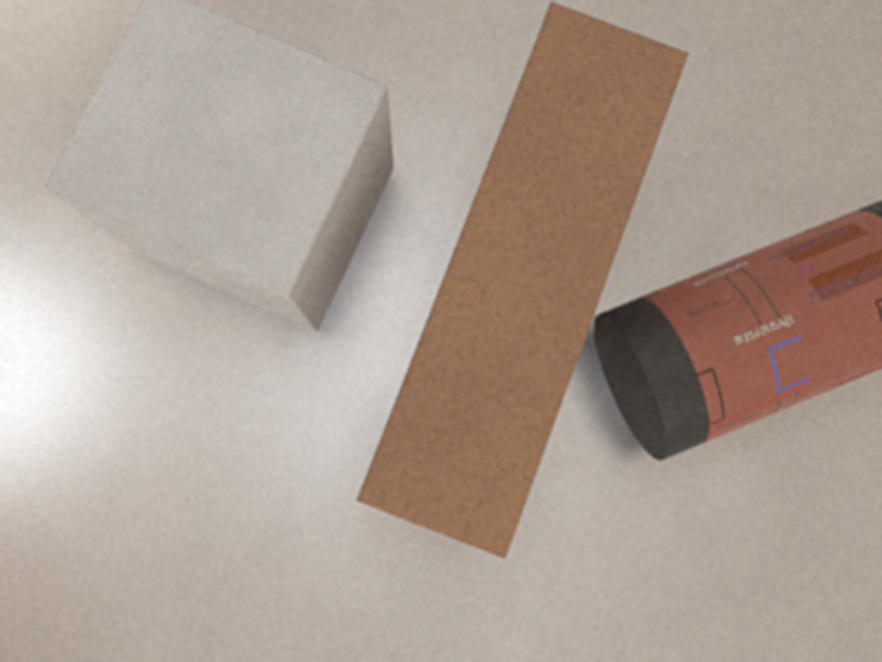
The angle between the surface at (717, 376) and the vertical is 75°.
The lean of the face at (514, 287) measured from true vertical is 90°.
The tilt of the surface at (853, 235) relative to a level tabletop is 44°.
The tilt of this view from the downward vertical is 8°.
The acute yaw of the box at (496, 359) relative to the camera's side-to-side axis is 69°.
